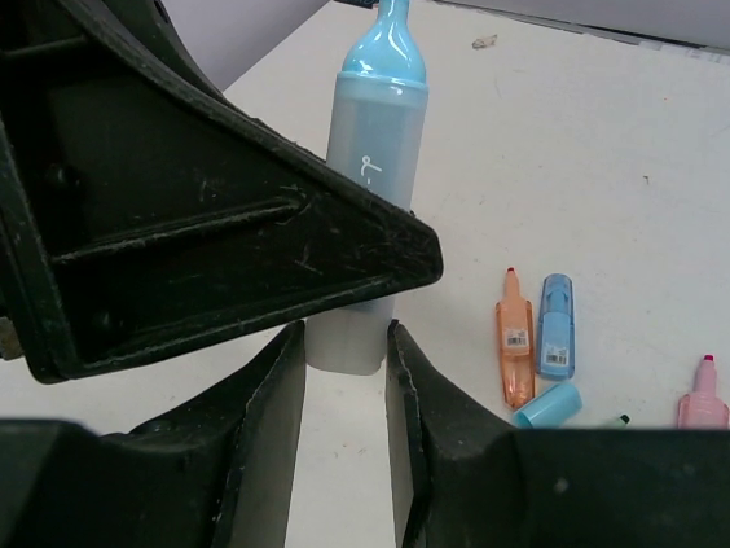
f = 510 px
> Could you estimate how far pixel <241, 136> is from the camera? (in inches) Format: JSON
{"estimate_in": 4.1}
> Pixel <721, 169> and pixel <614, 66>: which is further from the camera? Format: JSON
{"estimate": "pixel <614, 66>"}
> Is pixel <605, 79> at less than 30 in from the camera? Format: JSON
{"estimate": true}
> distance from camera to pixel <553, 236>? (in inches) Format: JSON
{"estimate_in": 16.7}
